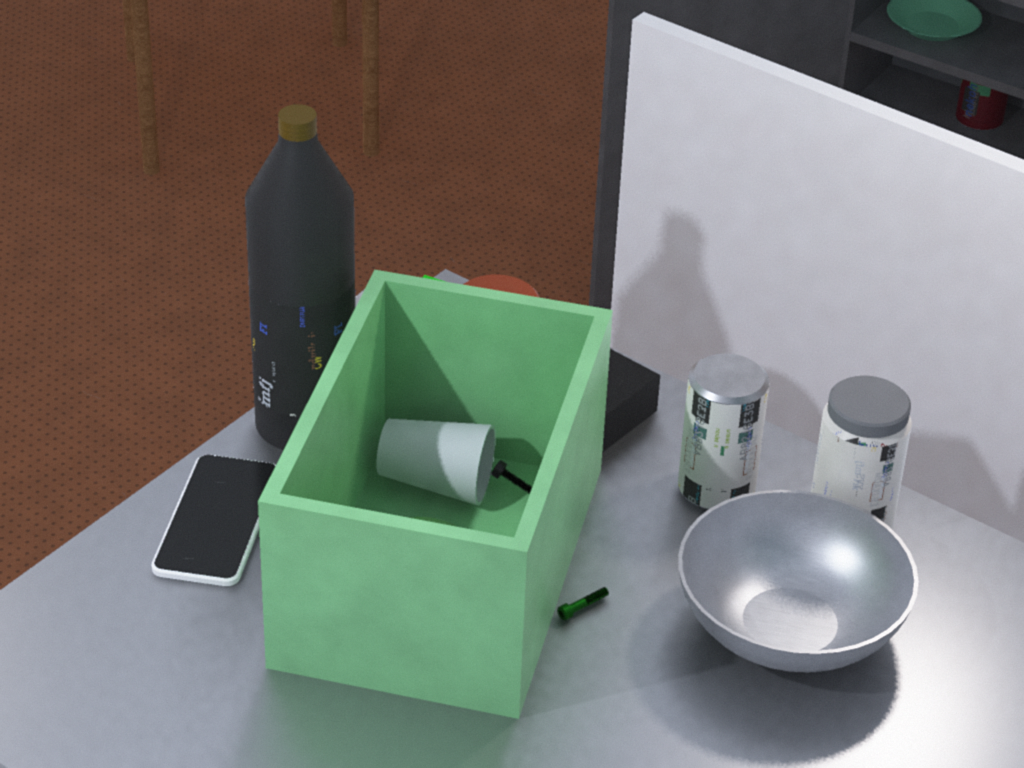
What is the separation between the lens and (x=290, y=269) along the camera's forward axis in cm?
186.7

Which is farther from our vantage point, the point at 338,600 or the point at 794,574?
the point at 794,574

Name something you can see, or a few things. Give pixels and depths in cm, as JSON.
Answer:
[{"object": "bolt", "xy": [510, 476], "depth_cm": 193.7}, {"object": "cup", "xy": [439, 456], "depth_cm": 190.0}]

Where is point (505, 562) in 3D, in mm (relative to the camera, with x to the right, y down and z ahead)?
(-5, 127, 1657)

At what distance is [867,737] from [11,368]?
2085 millimetres

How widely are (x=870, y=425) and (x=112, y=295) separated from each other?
2079mm

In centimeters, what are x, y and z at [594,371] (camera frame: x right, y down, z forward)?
(6.5, -1.0, 183.2)

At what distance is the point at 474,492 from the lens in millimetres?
1900

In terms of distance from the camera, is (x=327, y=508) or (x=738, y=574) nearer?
(x=327, y=508)

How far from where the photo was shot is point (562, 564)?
1.844 meters

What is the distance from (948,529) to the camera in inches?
76.23

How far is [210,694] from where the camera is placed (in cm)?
176.0

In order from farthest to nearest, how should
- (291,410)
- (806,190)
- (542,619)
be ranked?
(806,190) → (291,410) → (542,619)

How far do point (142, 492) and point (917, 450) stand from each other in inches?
33.40

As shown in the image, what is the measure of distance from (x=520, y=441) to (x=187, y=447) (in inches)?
59.73

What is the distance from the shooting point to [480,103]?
4.185m

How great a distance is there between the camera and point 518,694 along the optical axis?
1735 millimetres

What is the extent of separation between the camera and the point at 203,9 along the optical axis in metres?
4.419
